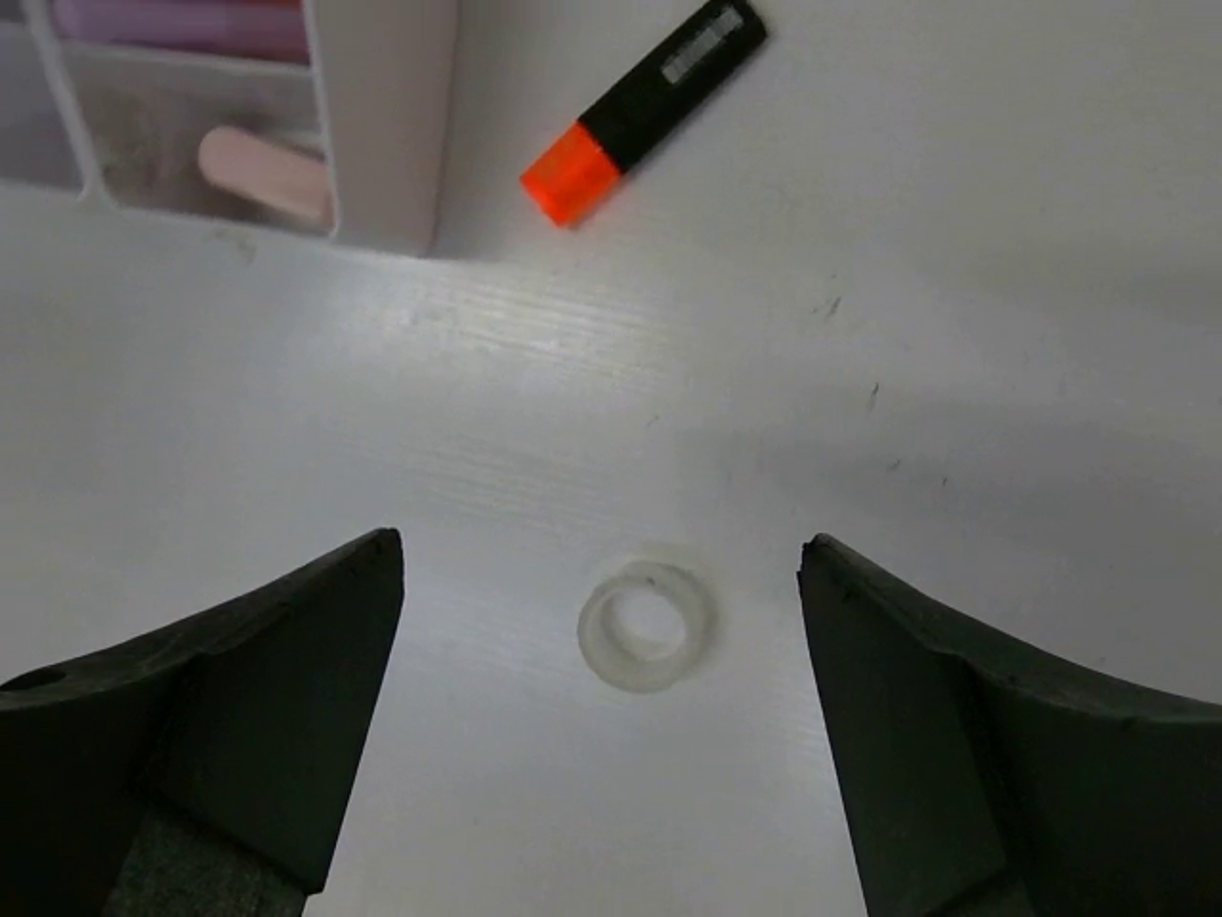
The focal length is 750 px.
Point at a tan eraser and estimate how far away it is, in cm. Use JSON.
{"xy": [273, 176], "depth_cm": 28.0}
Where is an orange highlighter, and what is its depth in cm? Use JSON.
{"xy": [617, 132], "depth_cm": 27.8}
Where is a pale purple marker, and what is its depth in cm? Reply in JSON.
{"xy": [243, 29], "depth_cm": 24.1}
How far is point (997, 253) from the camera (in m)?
0.273
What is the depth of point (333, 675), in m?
0.116
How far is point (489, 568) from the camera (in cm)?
33.2
